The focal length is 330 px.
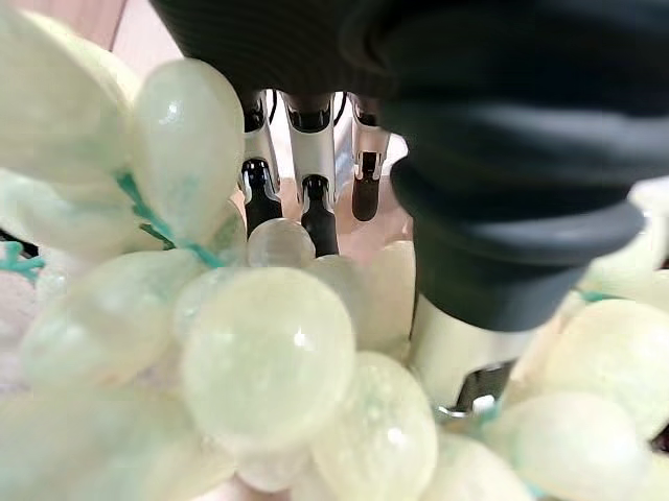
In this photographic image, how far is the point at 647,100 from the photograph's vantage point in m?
0.040

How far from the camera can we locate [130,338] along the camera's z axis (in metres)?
0.088

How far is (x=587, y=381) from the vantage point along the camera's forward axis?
87 mm

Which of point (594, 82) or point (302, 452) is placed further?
point (302, 452)

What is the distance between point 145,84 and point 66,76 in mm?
22

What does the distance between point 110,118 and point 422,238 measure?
0.082 metres

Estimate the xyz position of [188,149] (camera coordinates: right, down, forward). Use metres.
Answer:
(-0.037, -0.029, 0.079)

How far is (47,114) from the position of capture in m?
0.077

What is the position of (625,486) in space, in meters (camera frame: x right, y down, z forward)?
(0.067, 0.052, 0.078)

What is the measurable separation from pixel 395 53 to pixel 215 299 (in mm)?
71

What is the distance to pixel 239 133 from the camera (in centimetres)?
9.2

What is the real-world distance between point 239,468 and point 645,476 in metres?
0.108

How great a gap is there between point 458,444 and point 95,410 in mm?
101

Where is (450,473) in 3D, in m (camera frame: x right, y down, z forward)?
(0.027, 0.053, 0.085)

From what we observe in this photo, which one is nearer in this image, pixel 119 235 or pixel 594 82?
pixel 594 82

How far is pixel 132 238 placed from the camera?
9.6cm

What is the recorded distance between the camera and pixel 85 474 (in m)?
0.082

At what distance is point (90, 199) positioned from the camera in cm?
9.0

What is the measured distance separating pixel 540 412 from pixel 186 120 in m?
0.114

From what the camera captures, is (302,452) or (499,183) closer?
(499,183)

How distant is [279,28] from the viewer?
68mm
